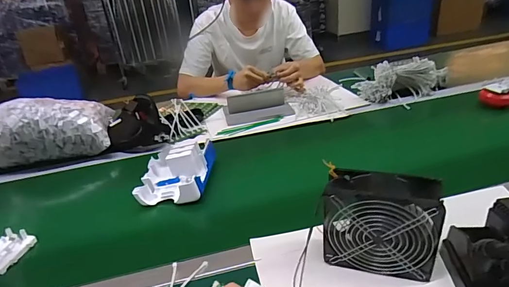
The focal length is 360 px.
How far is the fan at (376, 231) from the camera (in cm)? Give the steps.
Edge pixels: (323, 224), (443, 224)
Physical size ≈ 17.6 cm
Size in the image = 443 - 323 = 120 px
Distance from the camera = focal length · physical size / size in the image = 360 · 17.6 / 120 = 52.8 cm
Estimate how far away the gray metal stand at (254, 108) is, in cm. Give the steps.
Edge pixels: (224, 113), (287, 102)
Physical size ≈ 19.8 cm
Size in the image = √((287 - 224)² + (113 - 102)²) = 64 px
Distance from the camera = focal length · physical size / size in the image = 360 · 19.8 / 64 = 111.4 cm
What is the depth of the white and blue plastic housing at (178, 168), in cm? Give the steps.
Edge pixels: (133, 196), (211, 142)
Physical size ≈ 20.9 cm
Size in the image = √((211 - 133)² + (196 - 142)²) = 95 px
Distance from the camera = focal length · physical size / size in the image = 360 · 20.9 / 95 = 79.2 cm
